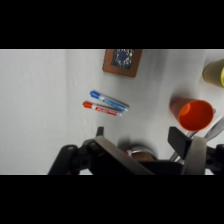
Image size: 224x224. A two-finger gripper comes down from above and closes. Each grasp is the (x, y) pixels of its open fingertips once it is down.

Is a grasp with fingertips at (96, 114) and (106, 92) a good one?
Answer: Yes

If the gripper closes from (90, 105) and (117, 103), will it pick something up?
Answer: No

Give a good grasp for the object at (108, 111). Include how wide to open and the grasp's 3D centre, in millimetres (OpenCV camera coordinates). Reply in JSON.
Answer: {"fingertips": [[101, 114], [110, 95]], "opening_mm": 69, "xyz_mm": [-21, -26, 378]}

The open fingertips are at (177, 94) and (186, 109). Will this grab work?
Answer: Yes

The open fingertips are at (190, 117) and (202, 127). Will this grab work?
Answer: Yes

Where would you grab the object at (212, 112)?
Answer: [[179, 127], [202, 99]]

